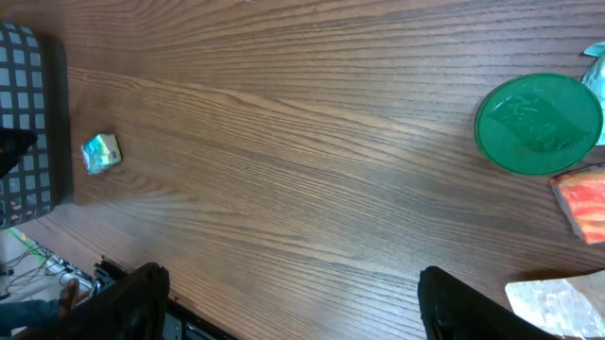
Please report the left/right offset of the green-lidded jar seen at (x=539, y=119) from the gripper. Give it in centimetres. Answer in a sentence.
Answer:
Taken left-right from the claw, the green-lidded jar seen at (x=539, y=119) is located 15.1 cm to the right.
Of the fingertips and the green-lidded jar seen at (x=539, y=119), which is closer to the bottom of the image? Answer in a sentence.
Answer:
The fingertips are closer to the bottom edge than the green-lidded jar seen at (x=539, y=119).
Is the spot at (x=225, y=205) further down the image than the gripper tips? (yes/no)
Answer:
No.
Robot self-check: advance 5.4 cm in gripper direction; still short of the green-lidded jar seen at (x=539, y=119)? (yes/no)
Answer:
yes
